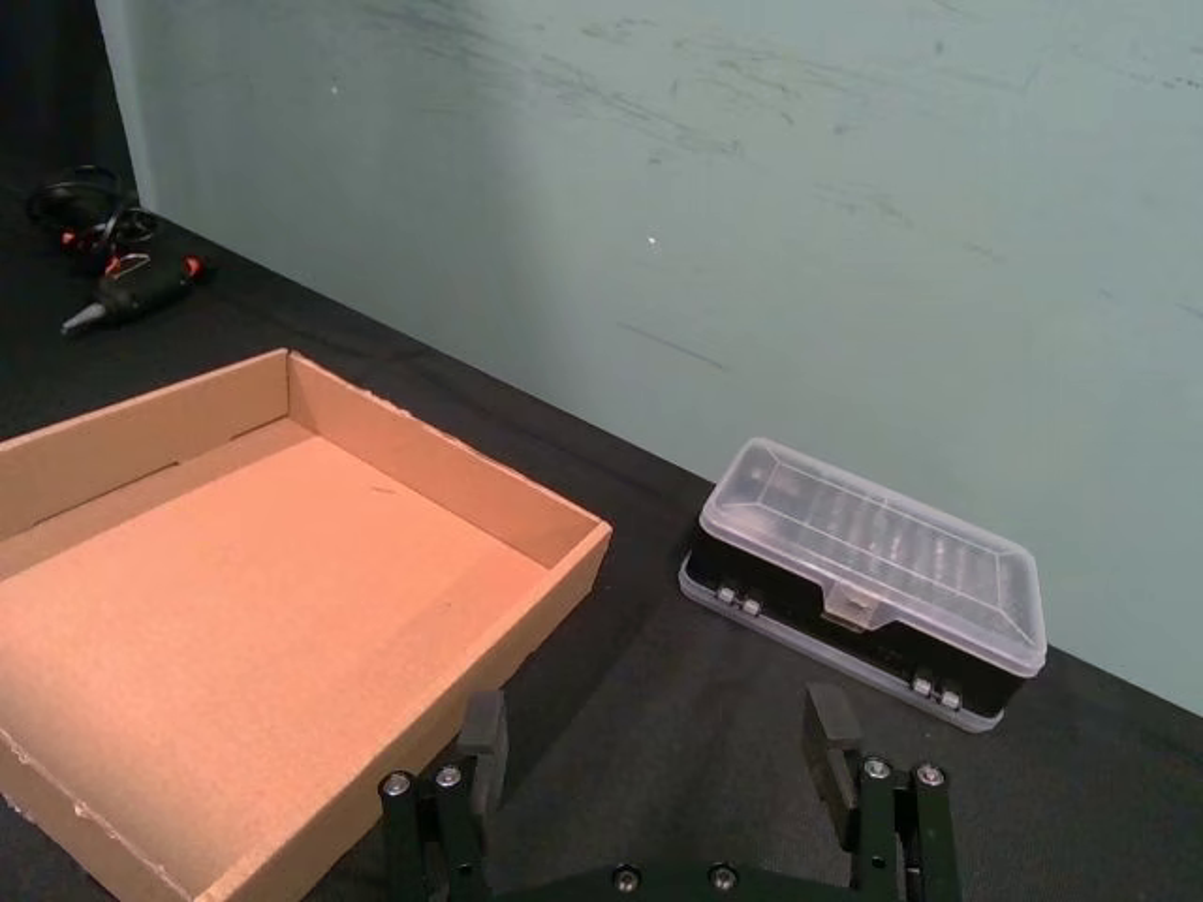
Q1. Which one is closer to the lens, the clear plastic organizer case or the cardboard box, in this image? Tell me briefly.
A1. Should be the cardboard box.

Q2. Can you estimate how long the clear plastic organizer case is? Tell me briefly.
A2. 154 mm, roughly.

